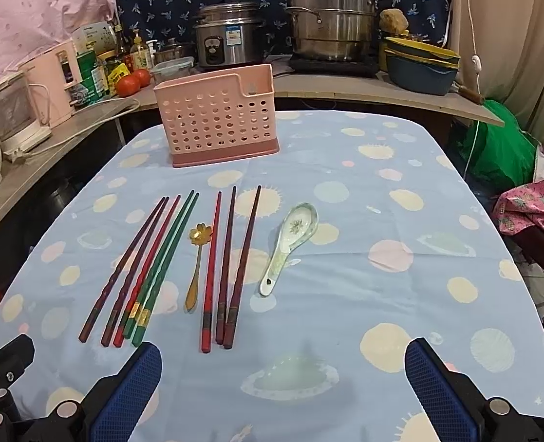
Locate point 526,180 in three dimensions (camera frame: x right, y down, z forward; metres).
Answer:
(0.865, -0.176, 0.761)

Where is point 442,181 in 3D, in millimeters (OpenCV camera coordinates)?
(263, -69, 416)

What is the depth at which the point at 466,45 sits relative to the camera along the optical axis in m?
0.845

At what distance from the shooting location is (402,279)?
10.84 inches

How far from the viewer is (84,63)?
29.73 inches

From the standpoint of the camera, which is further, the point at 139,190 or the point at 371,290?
the point at 139,190

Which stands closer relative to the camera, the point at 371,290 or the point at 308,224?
the point at 371,290

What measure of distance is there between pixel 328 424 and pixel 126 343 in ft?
0.639

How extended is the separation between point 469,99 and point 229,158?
80.6 cm

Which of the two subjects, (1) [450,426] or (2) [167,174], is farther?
(2) [167,174]

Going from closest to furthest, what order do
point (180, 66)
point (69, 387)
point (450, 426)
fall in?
point (450, 426), point (69, 387), point (180, 66)

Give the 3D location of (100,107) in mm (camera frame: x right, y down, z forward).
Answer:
(-502, -350, 743)

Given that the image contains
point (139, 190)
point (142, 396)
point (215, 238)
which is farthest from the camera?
point (139, 190)

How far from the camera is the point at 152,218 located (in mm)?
393

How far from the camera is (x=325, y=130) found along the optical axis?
573 mm

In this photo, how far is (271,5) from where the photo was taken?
3.384ft

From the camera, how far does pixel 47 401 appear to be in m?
0.191

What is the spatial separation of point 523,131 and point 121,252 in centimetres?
135.1

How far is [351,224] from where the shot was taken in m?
0.344

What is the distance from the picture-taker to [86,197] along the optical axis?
1.526ft

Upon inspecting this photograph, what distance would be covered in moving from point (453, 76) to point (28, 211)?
4.042 ft

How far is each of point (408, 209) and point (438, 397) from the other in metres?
0.321

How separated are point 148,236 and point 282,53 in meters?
1.166
